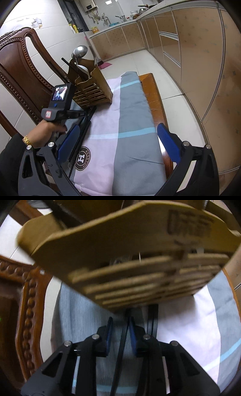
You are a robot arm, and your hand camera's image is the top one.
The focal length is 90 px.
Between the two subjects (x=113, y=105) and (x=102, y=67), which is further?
(x=102, y=67)

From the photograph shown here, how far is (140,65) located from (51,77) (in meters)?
1.26

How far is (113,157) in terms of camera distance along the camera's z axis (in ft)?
0.61

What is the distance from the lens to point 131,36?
1.74 metres

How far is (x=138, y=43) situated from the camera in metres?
1.83

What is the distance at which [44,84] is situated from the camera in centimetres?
30.1

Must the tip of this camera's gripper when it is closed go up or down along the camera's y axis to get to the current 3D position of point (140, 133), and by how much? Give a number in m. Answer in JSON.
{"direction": "down", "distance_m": 0.047}

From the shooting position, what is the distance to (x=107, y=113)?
1.014 ft

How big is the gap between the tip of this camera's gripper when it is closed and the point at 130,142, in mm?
100

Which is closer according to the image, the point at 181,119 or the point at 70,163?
the point at 70,163

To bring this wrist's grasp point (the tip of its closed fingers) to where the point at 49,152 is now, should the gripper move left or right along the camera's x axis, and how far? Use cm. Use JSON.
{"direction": "left", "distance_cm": 6.0}

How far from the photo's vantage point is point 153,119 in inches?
8.68

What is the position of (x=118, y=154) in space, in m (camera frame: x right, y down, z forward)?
(-0.003, 0.129, 0.189)

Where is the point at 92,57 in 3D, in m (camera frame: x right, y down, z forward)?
(-0.541, -0.830, 1.717)

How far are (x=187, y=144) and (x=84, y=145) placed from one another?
0.28 m

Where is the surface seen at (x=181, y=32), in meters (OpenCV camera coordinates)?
(0.391, -0.416, 0.371)

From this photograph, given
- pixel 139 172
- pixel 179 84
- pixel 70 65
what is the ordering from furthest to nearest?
pixel 179 84 → pixel 70 65 → pixel 139 172

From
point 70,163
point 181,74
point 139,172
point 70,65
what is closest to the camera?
point 139,172

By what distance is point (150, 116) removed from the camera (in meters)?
0.23

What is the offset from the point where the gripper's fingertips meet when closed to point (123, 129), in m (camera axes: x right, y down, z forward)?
(0.009, 0.045, 0.109)

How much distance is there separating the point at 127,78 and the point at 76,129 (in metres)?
0.33

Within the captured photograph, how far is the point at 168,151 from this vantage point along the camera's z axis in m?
0.07

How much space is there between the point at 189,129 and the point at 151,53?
4.753 ft

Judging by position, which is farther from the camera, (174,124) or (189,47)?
(174,124)

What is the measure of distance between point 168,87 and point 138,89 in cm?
69.7

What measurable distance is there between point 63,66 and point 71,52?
1.117 ft

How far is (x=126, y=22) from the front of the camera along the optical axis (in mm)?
1501
